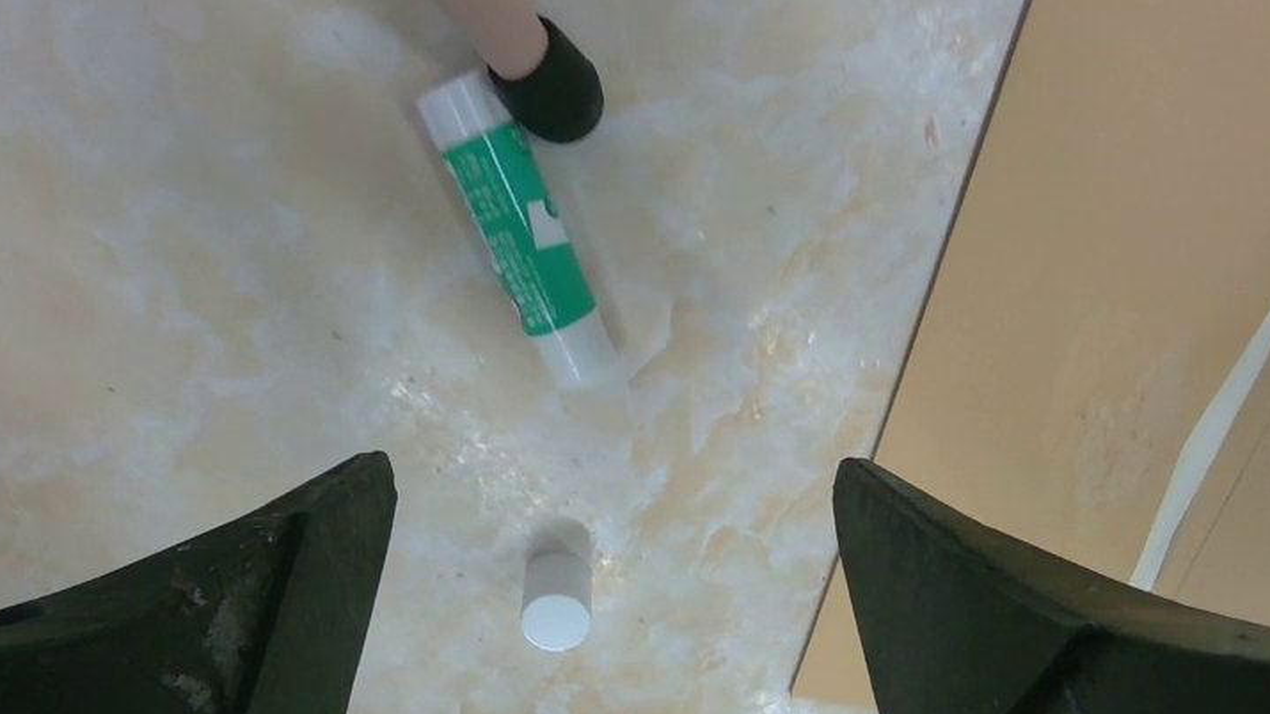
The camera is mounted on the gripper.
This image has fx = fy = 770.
The actual length of the green glue stick is close to 7.8 cm.
The green glue stick is roughly 1.8 cm across.
The actual distance between the thin white strip located at (1199, 452) and the green glue stick located at (476, 135) is close to 21.8 cm.
